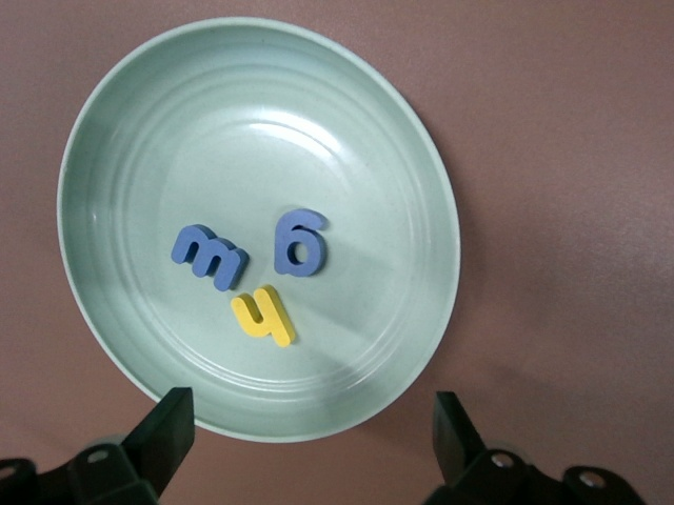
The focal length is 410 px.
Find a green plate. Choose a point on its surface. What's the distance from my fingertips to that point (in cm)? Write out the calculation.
Where the fingertips would meet: at (314, 411), depth ≈ 16.4 cm
Green plate: at (442, 209), depth ≈ 16.7 cm
Forward = object depth − fingertip depth = 16.7 − 16.4 = 0.3 cm
Right of the fingertips ≈ 5.2 cm
Down from the fingertips ≈ -8.2 cm
Straight-line distance = √(forward² + right² + down²) = √(0.3² + 5.2² + (-8.2)²) = 9.7 cm
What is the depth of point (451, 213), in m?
0.162
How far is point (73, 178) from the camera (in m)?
0.202
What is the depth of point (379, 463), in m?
0.230
